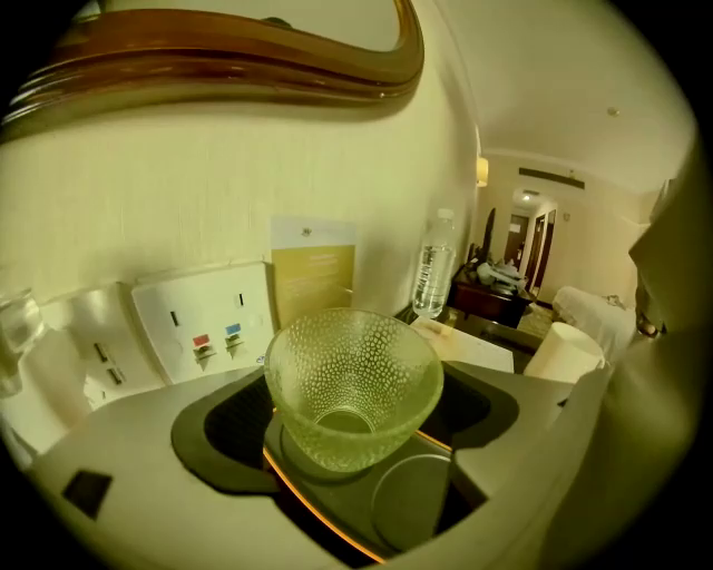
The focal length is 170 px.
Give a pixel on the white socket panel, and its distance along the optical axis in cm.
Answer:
[206, 324], 8.6 cm

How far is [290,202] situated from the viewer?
116 mm

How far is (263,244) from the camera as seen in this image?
109 millimetres

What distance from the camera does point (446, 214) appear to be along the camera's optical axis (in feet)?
0.909

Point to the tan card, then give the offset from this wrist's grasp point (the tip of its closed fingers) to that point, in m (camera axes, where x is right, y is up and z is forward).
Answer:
(313, 273), offset (-0.043, 0.062, 0.040)

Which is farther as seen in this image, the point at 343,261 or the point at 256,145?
the point at 343,261

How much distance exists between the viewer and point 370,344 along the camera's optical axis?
111 millimetres

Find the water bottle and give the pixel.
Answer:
[433,267]

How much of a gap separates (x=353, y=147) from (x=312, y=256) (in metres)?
0.121

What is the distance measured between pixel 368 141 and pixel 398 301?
0.864ft

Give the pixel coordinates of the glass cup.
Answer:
[351,384]

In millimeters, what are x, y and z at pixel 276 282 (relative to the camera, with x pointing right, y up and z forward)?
(-58, 0, 124)

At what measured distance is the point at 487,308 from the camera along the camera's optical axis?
0.882 m

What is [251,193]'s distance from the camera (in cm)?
9.3

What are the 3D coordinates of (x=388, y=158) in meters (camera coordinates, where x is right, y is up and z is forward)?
(0.047, 0.164, 0.191)

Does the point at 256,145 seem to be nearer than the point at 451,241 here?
Yes

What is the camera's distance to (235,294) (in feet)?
0.322

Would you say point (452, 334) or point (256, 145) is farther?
point (452, 334)

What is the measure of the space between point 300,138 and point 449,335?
314 mm

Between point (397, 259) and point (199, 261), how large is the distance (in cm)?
25.4

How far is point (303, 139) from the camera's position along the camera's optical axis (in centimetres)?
10.6
